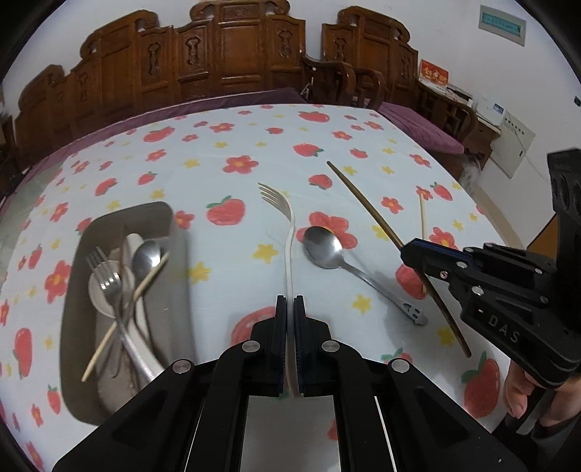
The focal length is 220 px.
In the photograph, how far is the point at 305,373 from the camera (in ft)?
0.229

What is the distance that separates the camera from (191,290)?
0.201 m

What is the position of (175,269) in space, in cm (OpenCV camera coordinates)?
(-9.7, 1.9, 17.0)

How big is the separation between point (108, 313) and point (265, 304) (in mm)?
162

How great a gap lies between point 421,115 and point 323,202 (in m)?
1.399

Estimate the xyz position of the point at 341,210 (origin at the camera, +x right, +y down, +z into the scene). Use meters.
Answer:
(0.067, -0.048, 0.284)

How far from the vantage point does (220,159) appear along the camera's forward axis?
13.43 inches

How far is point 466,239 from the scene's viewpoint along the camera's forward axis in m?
0.278

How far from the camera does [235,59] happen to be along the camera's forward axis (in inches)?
32.44

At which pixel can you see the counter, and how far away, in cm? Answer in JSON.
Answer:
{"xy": [225, 283], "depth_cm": 21.0}

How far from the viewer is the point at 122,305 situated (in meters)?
0.160

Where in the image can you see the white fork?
[289,232]

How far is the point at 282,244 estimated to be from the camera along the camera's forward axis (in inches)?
9.61

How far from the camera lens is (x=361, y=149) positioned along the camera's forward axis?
0.400 metres

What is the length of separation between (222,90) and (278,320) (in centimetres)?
122.6

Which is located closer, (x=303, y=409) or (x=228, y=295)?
(x=303, y=409)

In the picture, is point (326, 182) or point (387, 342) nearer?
point (387, 342)

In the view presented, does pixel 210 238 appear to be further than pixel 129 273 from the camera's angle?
Yes

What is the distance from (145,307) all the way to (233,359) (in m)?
0.167
